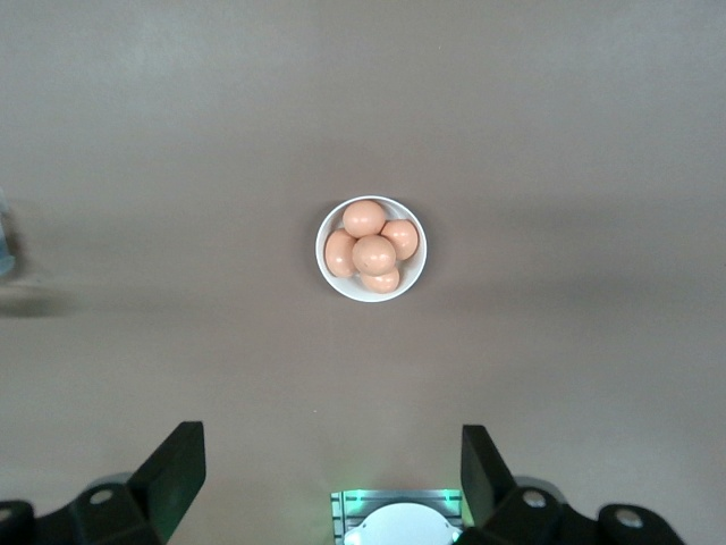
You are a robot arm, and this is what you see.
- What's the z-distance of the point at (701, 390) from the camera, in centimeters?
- 57.5 centimeters.
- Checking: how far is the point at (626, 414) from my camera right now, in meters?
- 0.592 meters.
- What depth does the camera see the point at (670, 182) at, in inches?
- 19.0 inches.
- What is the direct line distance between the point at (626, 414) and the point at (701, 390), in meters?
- 0.099 meters.
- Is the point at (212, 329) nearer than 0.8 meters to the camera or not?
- Yes.
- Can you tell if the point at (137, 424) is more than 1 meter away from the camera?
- No.
